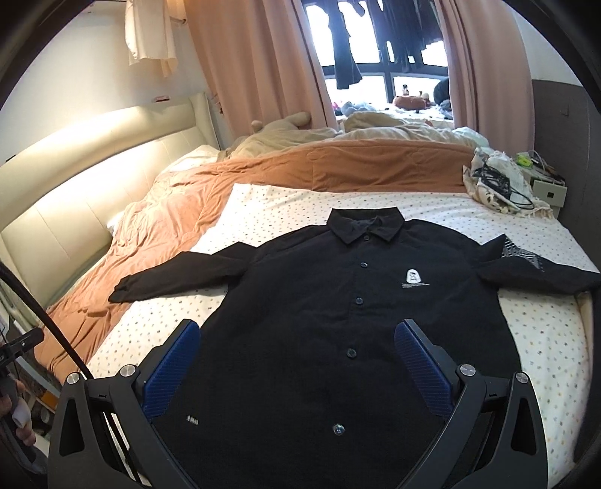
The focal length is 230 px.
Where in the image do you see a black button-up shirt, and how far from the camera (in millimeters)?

(338, 316), 365 millimetres

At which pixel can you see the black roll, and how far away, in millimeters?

No black roll in this image.

